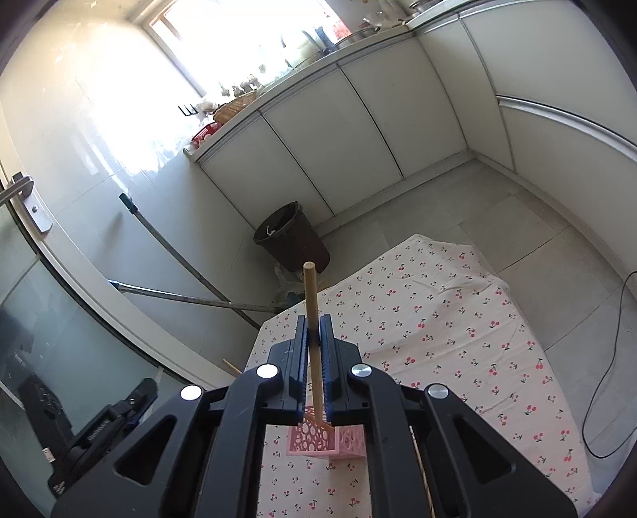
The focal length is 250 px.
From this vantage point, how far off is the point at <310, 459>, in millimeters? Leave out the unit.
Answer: 311
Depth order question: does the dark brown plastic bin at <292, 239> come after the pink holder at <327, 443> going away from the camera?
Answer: yes
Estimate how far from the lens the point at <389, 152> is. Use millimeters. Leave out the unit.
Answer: 1025
